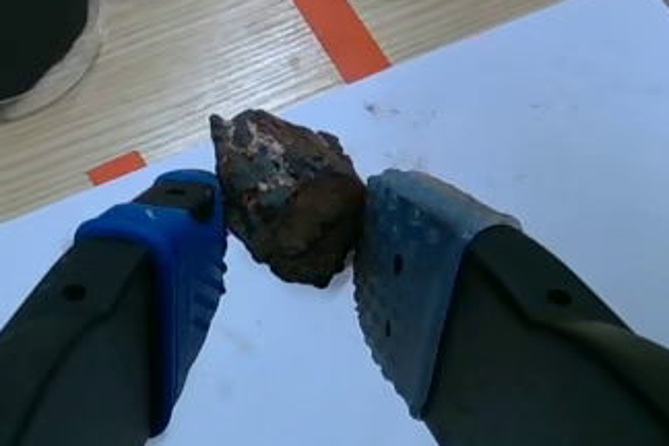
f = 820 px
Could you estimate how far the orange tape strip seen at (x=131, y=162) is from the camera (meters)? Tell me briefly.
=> 0.286m.
